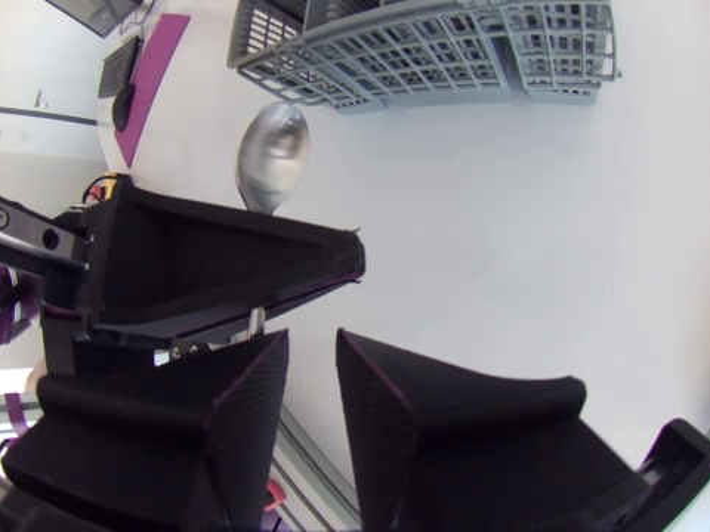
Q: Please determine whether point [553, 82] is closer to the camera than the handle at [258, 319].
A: no
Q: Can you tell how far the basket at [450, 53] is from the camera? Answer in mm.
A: around 147mm
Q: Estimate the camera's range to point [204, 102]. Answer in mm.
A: around 399mm
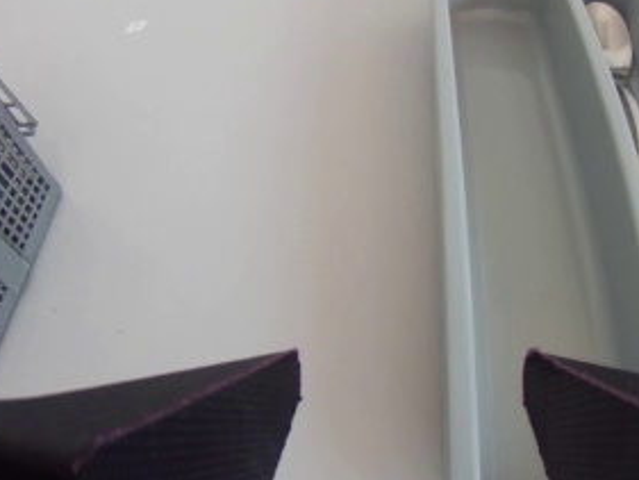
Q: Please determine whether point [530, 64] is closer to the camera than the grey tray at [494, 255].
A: no
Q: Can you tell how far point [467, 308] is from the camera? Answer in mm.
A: around 186mm
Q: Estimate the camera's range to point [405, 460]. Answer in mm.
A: around 200mm
